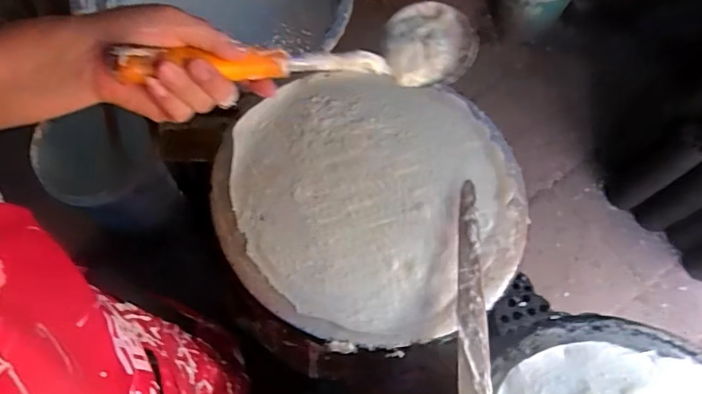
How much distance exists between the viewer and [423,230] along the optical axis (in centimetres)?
57.5

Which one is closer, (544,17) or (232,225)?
(232,225)

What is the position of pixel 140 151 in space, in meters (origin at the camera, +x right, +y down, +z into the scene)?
(-0.467, -0.099, 1.071)

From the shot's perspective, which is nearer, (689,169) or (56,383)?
(56,383)

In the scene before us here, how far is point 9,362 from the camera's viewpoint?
22.4 centimetres

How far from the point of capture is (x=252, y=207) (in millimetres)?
573

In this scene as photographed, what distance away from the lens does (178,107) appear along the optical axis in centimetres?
35.7

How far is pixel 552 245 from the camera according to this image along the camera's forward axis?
1.559 m

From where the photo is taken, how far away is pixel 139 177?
41.17 inches

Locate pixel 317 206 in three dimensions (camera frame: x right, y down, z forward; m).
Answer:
(-0.040, 0.012, 0.571)

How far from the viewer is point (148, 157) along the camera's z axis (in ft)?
3.519

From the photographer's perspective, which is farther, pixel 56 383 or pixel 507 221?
pixel 507 221

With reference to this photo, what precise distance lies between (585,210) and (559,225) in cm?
8.7

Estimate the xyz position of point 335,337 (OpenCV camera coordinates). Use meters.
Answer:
(-0.017, 0.151, 0.522)

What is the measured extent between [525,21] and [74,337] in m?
1.918

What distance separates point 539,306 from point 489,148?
0.317 metres

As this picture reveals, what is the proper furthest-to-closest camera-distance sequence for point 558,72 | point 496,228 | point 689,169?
1. point 558,72
2. point 689,169
3. point 496,228

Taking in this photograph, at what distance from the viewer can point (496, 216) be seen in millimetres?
608

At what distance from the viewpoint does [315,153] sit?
0.603 meters

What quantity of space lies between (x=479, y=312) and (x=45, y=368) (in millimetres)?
403

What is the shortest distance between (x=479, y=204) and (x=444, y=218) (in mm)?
52

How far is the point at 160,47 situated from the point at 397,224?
32.5 cm

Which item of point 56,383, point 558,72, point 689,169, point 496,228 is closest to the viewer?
point 56,383
